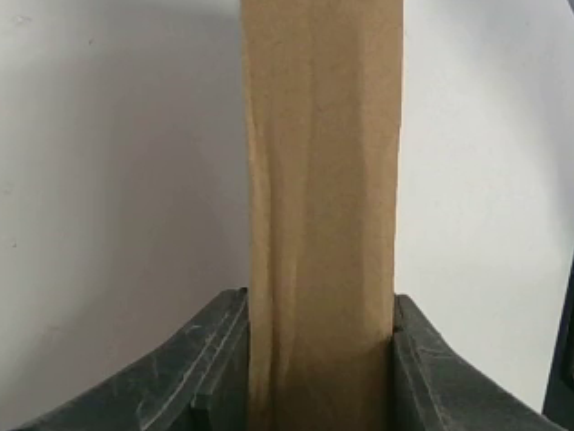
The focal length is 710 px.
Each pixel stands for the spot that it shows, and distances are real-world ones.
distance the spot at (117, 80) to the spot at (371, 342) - 6.0 in
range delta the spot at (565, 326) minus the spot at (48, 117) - 9.5 in
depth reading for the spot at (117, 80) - 9.3 in
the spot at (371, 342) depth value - 4.6 in
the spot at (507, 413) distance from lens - 3.2 in
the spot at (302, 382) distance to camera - 4.6 in
